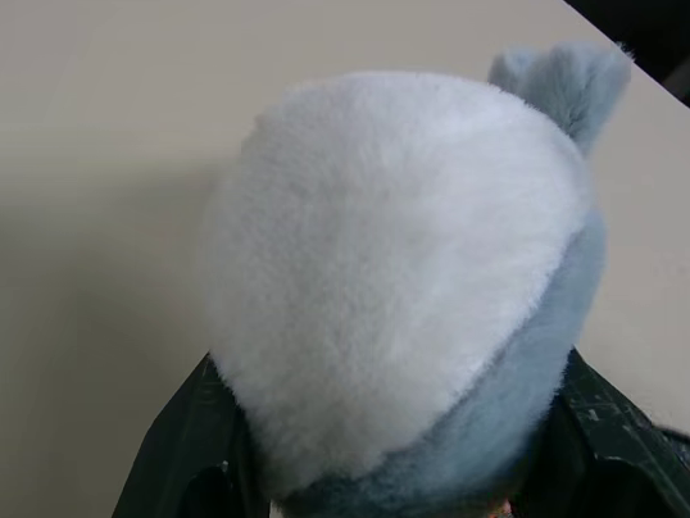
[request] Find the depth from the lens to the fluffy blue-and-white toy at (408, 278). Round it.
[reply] 0.06 m
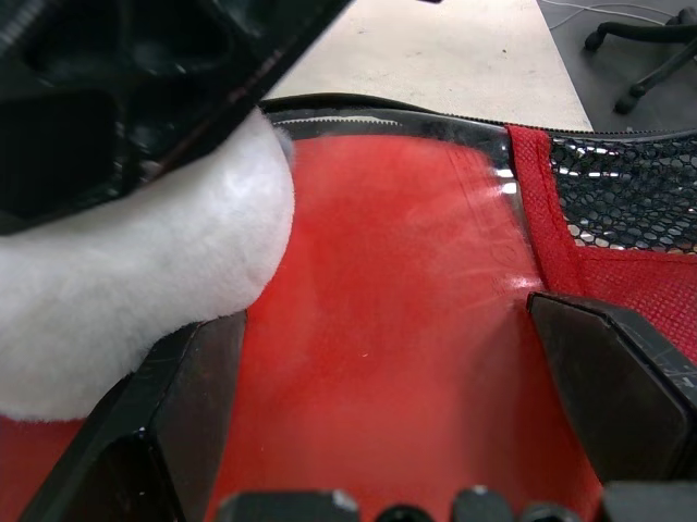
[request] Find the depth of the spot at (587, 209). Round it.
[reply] 0.12 m
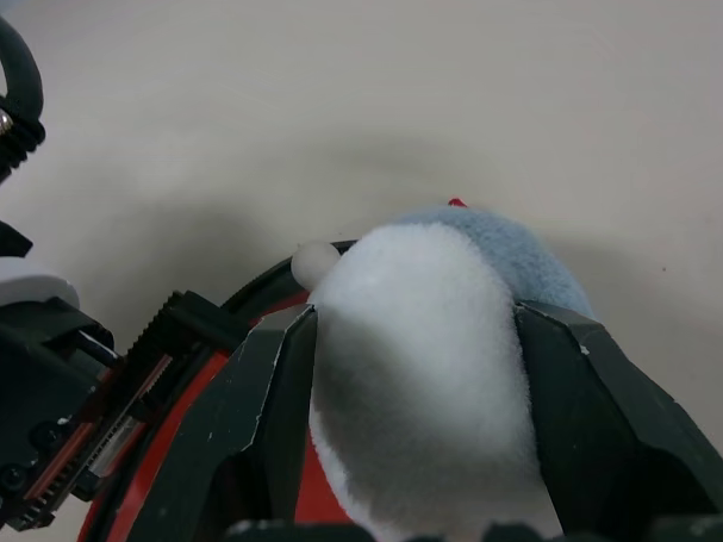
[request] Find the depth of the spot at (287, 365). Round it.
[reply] 0.07 m
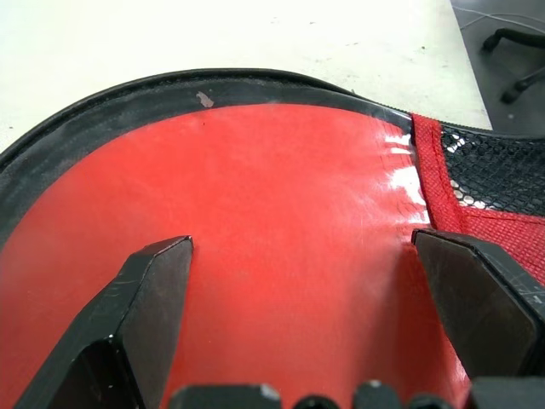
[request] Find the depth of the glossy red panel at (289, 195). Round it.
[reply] 0.12 m
